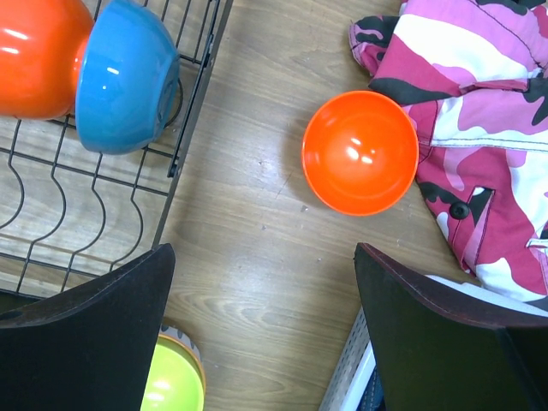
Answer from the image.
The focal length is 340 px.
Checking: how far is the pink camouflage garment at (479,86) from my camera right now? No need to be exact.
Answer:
It's 30 cm away.
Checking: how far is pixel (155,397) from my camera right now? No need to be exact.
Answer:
It's 30 cm away.
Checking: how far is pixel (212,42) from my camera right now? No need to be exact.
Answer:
It's 28 cm away.
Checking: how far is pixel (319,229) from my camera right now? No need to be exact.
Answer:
It's 37 cm away.
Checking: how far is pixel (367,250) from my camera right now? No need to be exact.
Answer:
It's 13 cm away.
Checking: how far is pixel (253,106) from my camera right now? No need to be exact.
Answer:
It's 34 cm away.
